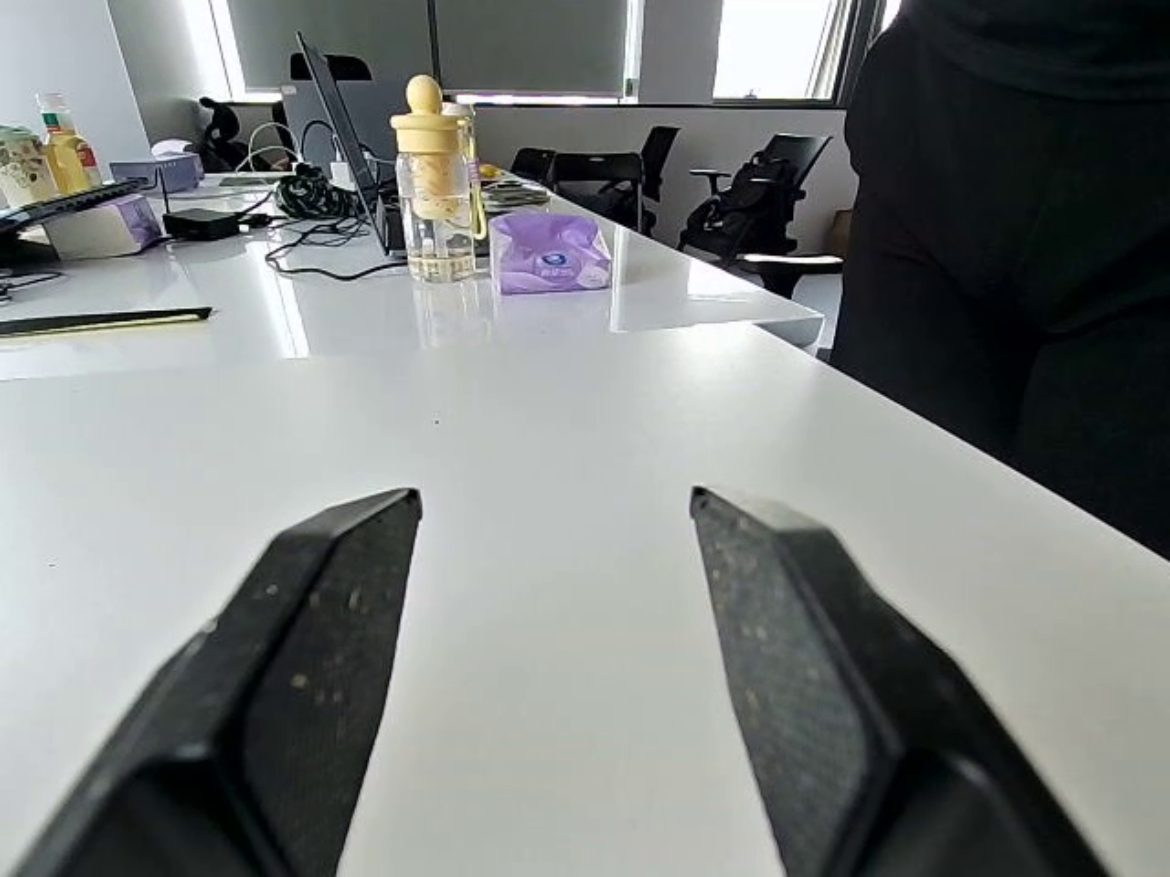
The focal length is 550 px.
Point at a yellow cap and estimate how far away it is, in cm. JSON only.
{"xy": [428, 132], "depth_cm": 54.2}
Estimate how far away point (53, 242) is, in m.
0.681
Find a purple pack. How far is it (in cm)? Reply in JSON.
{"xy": [542, 251], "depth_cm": 56.9}
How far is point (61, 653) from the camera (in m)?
0.187
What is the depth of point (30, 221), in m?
0.596
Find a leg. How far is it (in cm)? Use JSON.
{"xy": [1094, 415], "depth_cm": 36.7}
